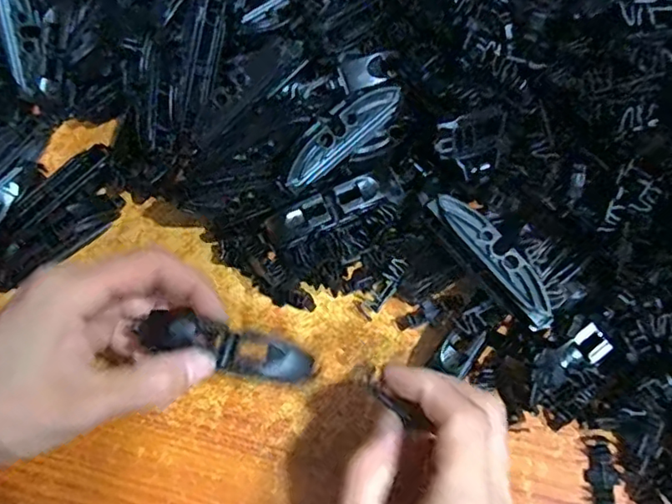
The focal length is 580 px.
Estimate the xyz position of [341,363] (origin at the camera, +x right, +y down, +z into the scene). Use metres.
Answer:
(0.003, 0.057, 0.293)

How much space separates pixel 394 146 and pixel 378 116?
0.061 ft

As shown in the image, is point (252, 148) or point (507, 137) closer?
point (507, 137)

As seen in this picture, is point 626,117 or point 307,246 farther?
point 307,246

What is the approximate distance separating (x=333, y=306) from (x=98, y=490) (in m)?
0.14

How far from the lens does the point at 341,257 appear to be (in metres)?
0.30

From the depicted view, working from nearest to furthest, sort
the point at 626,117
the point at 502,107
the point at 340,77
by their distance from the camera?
the point at 626,117, the point at 502,107, the point at 340,77

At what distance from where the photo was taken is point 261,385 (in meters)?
0.29

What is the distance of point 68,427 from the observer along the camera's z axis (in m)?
0.21

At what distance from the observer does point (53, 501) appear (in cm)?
27.1

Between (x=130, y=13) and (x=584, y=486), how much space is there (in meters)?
0.34

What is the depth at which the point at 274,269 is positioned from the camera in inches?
11.96

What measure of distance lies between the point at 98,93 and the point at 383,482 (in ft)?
0.95

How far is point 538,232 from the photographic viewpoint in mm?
281

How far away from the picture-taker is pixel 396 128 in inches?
11.82

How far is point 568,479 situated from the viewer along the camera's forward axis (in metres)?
0.26

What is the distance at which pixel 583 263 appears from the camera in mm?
270

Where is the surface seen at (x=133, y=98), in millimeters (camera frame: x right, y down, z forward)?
(-121, -92, 344)

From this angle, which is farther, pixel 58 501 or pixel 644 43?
pixel 58 501

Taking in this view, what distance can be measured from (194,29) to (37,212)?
0.448ft

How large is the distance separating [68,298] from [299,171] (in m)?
0.12

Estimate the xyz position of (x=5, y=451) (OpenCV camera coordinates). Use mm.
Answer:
(-119, 71, 206)

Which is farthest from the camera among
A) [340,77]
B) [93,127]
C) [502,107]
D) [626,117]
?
[93,127]
